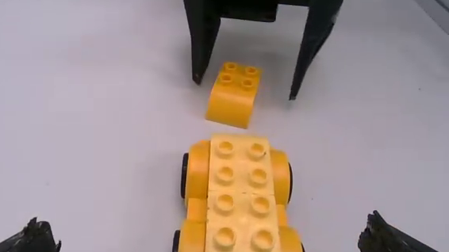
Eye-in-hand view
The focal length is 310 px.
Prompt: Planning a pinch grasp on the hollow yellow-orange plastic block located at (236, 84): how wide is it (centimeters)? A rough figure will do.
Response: 3 cm

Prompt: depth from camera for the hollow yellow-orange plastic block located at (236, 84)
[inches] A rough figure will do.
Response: 9 in

